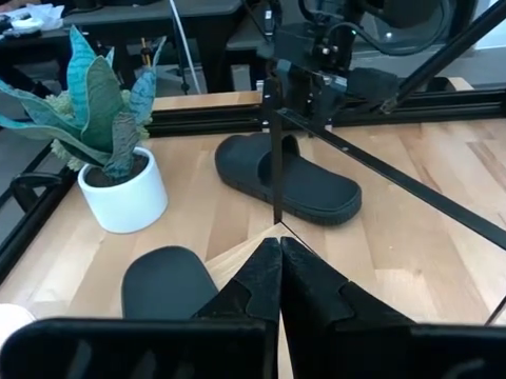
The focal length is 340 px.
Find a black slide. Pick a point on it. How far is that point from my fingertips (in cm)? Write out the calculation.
Where the fingertips would meet: pixel (280, 252), depth ≈ 11.0 cm
Black slide: pixel (169, 287), depth ≈ 28.6 cm
Forward = object depth - fingertip depth = 28.6 - 11.0 = 17.6 cm
Right of the fingertips ≈ -7.7 cm
Down from the fingertips ≈ 6.1 cm
Straight-line distance = √(forward² + right² + down²) = √(17.6² + (-7.7)² + 6.1²) = 20.2 cm
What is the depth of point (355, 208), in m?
0.412
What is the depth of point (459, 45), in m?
0.499
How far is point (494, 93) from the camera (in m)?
0.586
